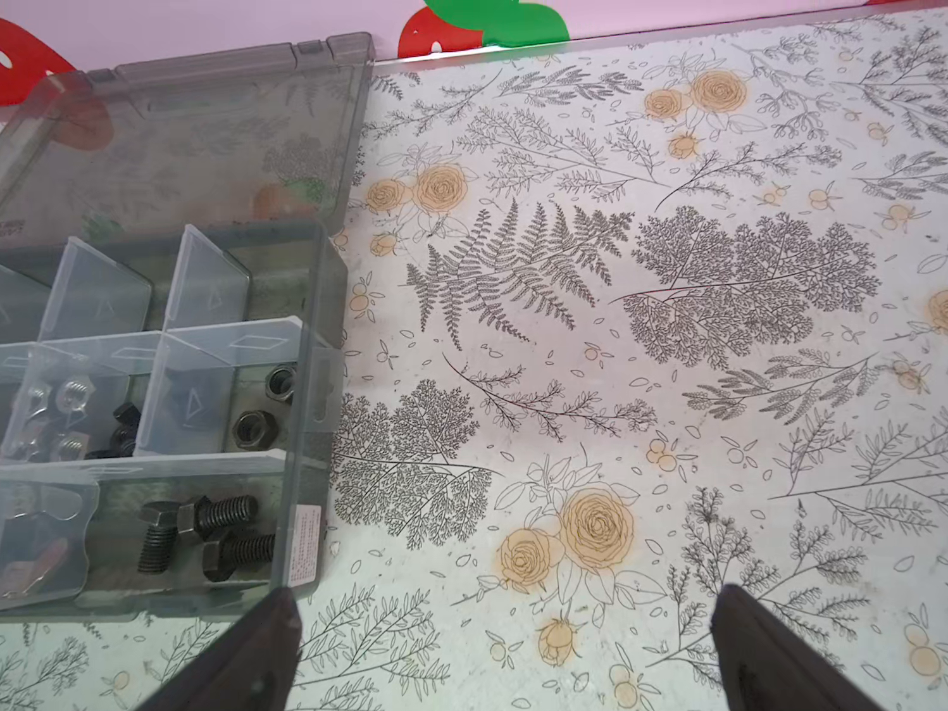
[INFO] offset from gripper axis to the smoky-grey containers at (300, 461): left by 98mm, down by 43mm
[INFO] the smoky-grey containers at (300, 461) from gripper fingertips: 151mm
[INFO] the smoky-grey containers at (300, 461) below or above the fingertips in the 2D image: above
